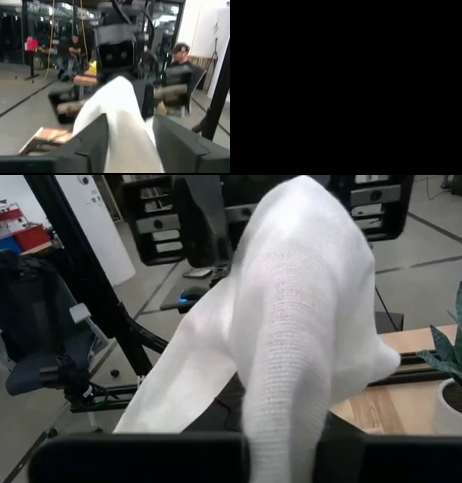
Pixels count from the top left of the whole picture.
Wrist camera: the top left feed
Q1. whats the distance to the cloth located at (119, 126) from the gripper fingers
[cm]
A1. 1.0 centimetres

